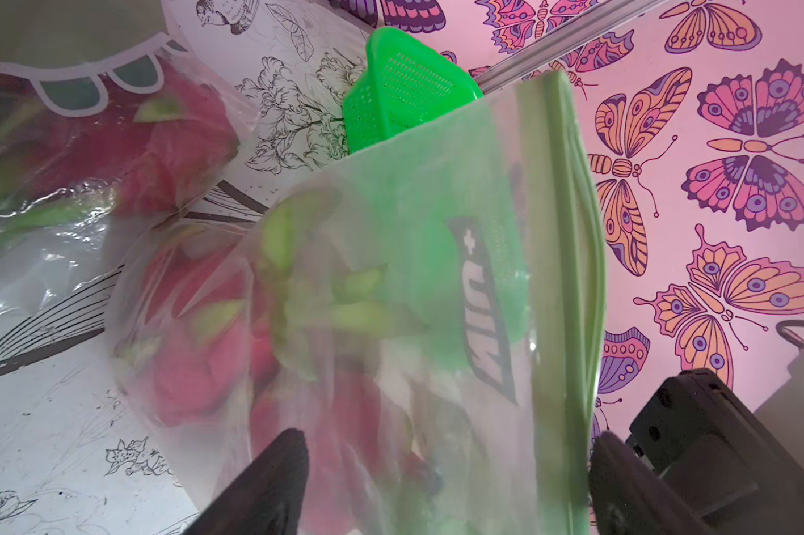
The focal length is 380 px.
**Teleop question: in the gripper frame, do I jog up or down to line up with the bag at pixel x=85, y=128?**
To aim directly at the bag at pixel x=85, y=128, the end effector must shift, in its own frame, up.

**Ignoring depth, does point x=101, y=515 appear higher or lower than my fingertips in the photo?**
Point x=101, y=515 is lower in the photo.

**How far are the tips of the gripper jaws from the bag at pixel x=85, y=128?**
From the end effector fingertips to the bag at pixel x=85, y=128 it is 0.239 meters.

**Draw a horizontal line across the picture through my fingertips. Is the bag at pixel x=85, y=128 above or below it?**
In the picture, the bag at pixel x=85, y=128 is above the fingertips.

